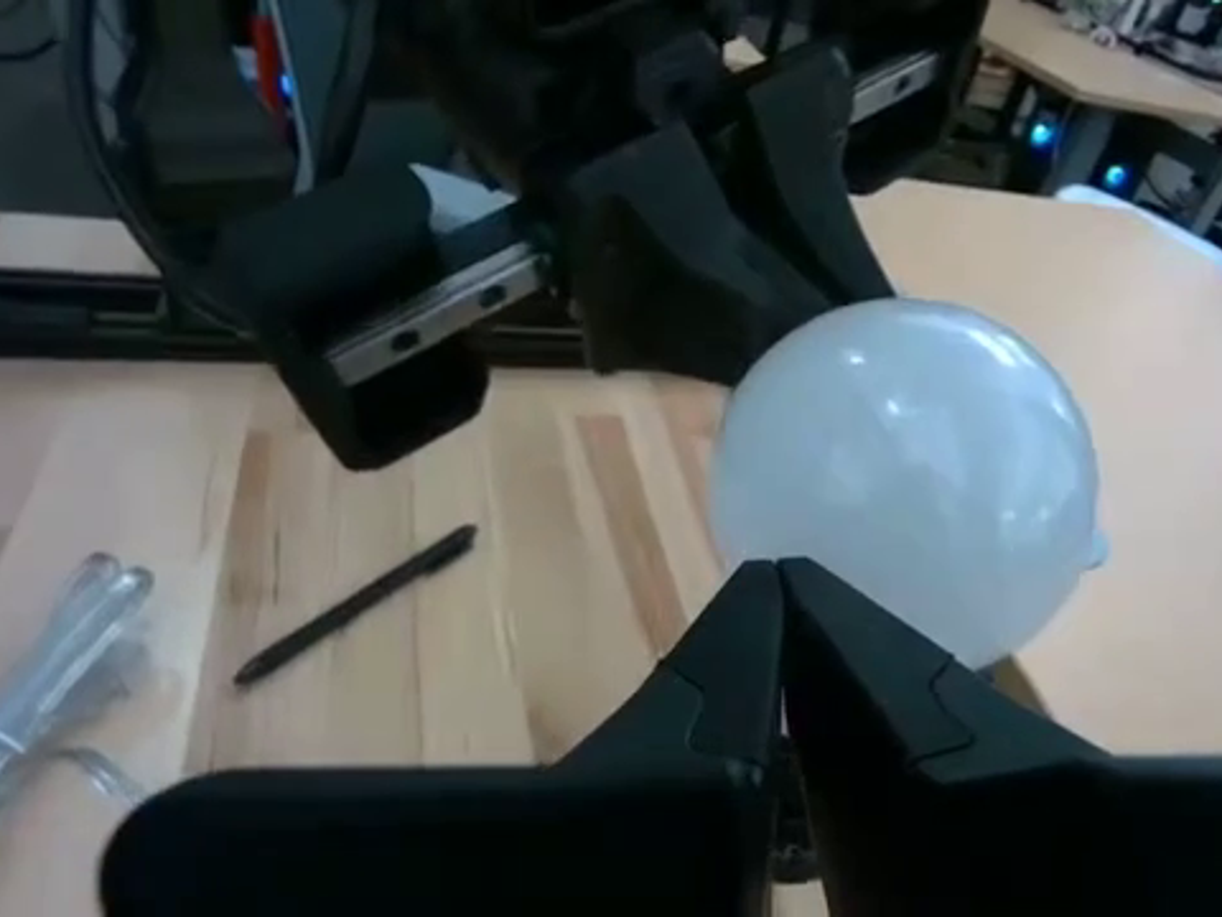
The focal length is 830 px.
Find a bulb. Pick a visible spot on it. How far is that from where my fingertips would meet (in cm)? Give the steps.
Where the fingertips would meet: pixel (802, 593), depth ≈ 10.9 cm
Bulb: pixel (905, 469), depth ≈ 12.3 cm
Forward = object depth - fingertip depth = 12.3 - 10.9 = 1.4 cm
Right of the fingertips ≈ 1.7 cm
Down from the fingertips ≈ -1.6 cm
Distance = √(forward² + right² + down²) = √(1.4² + 1.7² + (-1.6)²) = 2.7 cm
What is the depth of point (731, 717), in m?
0.065
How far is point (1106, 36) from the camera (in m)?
2.809
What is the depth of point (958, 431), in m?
0.125
